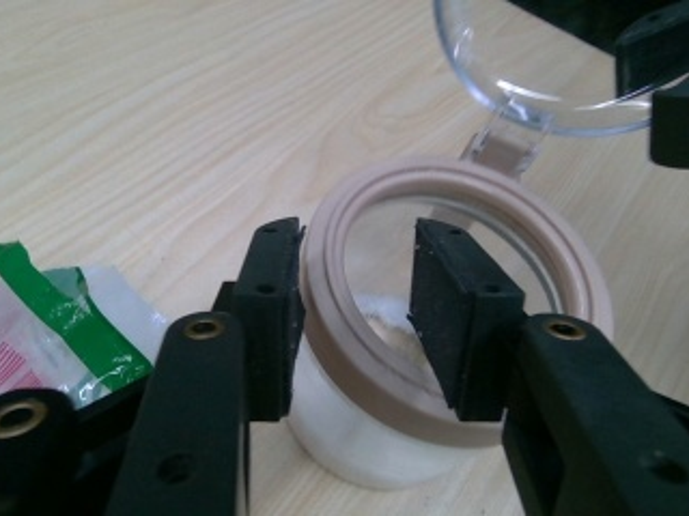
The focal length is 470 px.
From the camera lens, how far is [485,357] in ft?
0.259

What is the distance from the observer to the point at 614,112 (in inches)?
5.26

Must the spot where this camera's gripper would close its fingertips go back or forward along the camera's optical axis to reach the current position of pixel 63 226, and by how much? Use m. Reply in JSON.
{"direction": "forward", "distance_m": 0.097}

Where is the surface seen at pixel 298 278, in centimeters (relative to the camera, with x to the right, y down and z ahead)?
(-1.0, 0.4, 9.5)

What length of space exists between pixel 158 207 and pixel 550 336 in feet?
0.654

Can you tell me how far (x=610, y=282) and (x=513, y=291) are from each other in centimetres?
20.6

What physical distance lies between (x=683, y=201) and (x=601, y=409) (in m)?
0.307

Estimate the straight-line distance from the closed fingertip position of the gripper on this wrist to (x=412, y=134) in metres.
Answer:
0.196

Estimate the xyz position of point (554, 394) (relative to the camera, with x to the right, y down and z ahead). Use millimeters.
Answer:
(27, 18, 62)

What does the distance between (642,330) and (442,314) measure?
0.652 feet

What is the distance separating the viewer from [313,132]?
0.900 ft

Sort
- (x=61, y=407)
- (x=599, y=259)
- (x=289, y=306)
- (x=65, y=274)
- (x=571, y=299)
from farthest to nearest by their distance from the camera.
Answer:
1. (x=599, y=259)
2. (x=65, y=274)
3. (x=571, y=299)
4. (x=289, y=306)
5. (x=61, y=407)

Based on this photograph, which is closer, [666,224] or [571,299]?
[571,299]

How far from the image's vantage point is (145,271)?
204 millimetres

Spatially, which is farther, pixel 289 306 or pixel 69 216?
pixel 69 216

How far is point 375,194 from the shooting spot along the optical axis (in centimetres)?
12.0

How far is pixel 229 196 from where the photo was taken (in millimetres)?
236

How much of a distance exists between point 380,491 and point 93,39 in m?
0.304

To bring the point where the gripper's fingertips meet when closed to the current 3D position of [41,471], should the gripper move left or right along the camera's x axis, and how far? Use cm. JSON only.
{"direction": "left", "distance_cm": 3.9}

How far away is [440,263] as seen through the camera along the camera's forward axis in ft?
0.293

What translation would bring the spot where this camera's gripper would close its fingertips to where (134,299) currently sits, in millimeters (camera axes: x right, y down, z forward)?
(-63, 10, 15)

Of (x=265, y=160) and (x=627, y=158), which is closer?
(x=265, y=160)

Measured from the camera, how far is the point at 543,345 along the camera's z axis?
2.73 inches

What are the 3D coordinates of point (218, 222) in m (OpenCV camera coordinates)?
(-0.062, -0.017, 0.226)

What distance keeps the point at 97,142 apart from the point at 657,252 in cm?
31.3

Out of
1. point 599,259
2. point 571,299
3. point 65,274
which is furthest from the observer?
point 599,259

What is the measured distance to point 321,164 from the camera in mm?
261
